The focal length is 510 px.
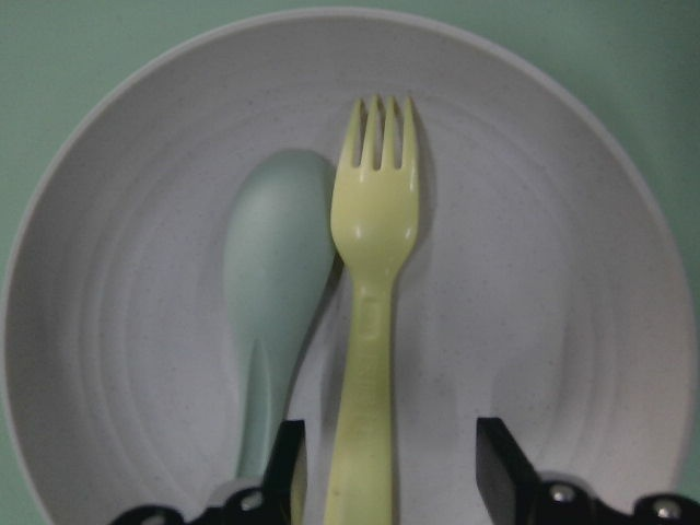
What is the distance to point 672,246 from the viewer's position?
138 millimetres

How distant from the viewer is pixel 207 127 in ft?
0.520

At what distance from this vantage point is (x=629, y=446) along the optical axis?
141 millimetres

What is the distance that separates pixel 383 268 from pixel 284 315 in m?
0.033

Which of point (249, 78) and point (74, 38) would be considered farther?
point (74, 38)

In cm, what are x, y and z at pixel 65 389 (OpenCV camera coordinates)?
(-9.4, 4.1, 16.5)

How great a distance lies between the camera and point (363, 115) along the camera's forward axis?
155 mm

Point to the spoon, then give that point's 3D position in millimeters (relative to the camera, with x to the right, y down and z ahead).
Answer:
(272, 252), at (-23, -4, 151)

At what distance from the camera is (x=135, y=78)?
5.58 inches

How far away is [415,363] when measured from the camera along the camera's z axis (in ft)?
0.531

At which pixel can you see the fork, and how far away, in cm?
[372, 252], 15.2 cm

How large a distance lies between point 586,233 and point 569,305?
0.022m

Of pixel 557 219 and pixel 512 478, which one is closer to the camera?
pixel 512 478

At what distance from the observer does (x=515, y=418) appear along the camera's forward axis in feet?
0.520

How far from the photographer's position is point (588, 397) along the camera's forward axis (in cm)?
15.0

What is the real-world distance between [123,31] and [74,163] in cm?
5.6

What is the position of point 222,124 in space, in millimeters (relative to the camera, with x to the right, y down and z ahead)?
(-40, -44, 159)

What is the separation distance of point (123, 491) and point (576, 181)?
0.172 metres

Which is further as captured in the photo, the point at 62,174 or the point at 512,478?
the point at 62,174
